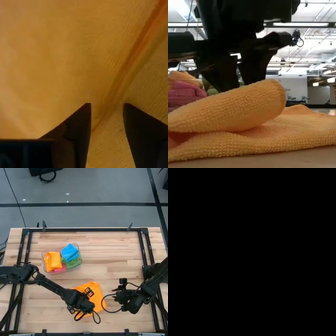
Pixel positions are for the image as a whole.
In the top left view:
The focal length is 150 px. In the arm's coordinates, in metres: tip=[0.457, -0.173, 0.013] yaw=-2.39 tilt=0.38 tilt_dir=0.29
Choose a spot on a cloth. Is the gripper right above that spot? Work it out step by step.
Cloth: pixel (132, 61)
Going straight down, the gripper lands at: (114, 106)
Offset right in the image ≈ 0.013 m
Offset up in the image ≈ 0.036 m
Image right, in the arm's axes = (cos(yaw), sin(yaw)) = (cos(-2.39), sin(-2.39)) = (-0.731, -0.683)
Image up, in the arm's axes = (-sin(yaw), cos(yaw)) = (0.683, -0.731)
Move = offset right · image right + offset up · image up = 0.013 · (-0.731, -0.683) + 0.036 · (0.683, -0.731) = (0.015, -0.035) m
New position = tip + move = (0.457, -0.173) + (0.015, -0.035) = (0.472, -0.208) m
Distance to move = √(0.015² + (-0.035)²) = 0.038 m
Lined up (within 0.02 m)? 0.038 ≥ 0.02, so no
